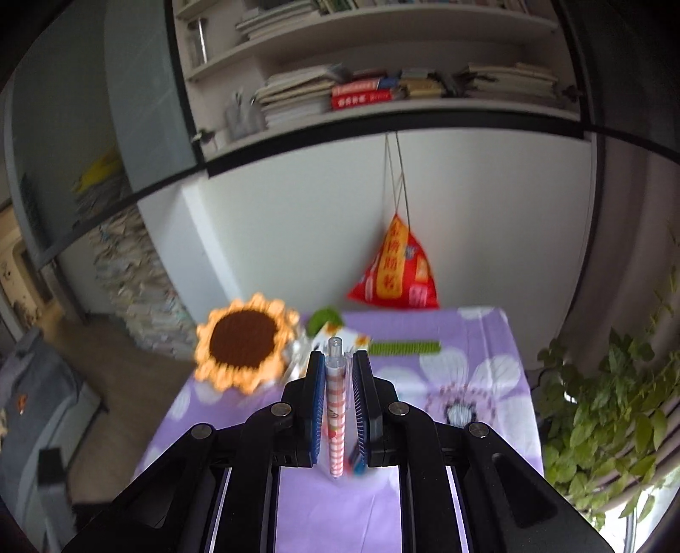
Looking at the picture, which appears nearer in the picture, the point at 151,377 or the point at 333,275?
the point at 333,275

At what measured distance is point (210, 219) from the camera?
2.197ft

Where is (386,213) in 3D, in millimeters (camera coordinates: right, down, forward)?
(112, -177, 579)

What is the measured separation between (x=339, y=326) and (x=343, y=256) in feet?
0.845

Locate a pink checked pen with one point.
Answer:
(336, 417)

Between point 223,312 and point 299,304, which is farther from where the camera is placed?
point 299,304

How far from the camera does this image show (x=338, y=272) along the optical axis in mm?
698

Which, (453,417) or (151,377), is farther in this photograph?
(151,377)

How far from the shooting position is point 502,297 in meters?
0.636

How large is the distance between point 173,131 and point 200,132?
0.268 feet

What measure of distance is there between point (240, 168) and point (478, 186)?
569 millimetres

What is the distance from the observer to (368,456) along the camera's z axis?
6.8cm

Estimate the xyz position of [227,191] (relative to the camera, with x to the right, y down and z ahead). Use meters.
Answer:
(-0.292, -0.264, 0.618)

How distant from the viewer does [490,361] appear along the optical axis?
34.0cm

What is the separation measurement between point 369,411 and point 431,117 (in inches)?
22.72

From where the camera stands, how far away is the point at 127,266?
0.945m

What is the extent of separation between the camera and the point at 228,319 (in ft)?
1.437

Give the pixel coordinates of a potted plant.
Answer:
(616, 404)

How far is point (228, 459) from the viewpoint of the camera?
0.062m
